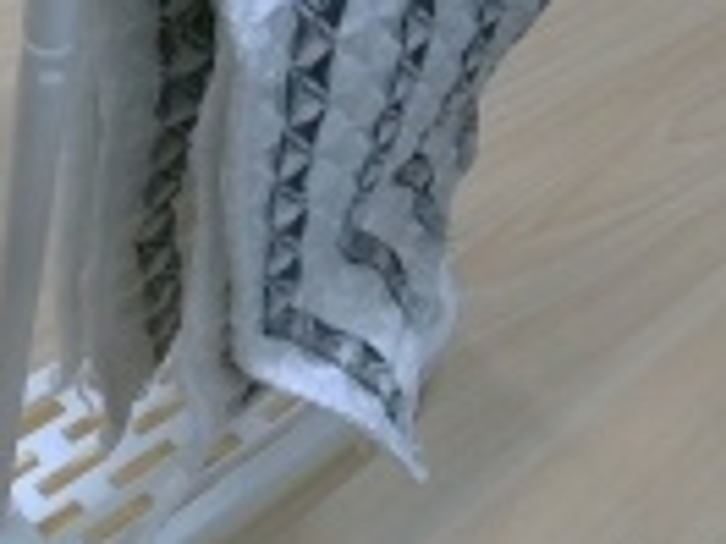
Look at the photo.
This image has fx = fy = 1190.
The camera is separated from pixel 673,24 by 55.1 cm.
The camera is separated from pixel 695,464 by 37.0 cm.
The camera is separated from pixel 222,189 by 18.3 cm.
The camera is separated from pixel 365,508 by 32.6 cm.
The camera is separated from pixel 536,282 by 40.8 cm.
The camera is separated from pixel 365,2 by 18.8 cm.
